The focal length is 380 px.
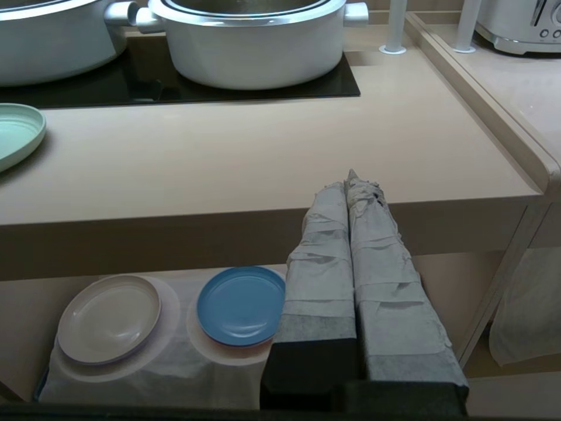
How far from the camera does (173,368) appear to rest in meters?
0.718

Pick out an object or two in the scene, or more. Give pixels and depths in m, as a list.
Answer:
- blue plate [241, 305]: 0.794 m
- beige-grey plate [109, 318]: 0.795 m

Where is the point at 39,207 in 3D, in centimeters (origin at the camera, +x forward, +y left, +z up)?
(42.4, 25.6, 0.3)

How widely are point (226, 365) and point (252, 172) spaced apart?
0.423 meters

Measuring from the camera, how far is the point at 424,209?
399mm

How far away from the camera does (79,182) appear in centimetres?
45.6

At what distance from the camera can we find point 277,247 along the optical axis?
1.426ft

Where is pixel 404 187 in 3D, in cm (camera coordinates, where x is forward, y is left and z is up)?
(41.3, -14.0, 2.6)

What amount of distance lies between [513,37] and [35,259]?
861mm

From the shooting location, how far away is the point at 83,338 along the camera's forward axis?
30.12 inches

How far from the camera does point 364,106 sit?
0.566 metres

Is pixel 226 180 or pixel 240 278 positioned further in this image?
pixel 240 278

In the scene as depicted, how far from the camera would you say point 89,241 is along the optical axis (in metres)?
0.422

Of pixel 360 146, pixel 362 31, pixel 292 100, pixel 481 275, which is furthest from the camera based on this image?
pixel 362 31

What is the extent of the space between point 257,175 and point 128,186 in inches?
5.75

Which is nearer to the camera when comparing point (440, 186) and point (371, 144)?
point (440, 186)

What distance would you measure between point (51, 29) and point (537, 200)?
2.441 ft

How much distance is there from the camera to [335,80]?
643mm
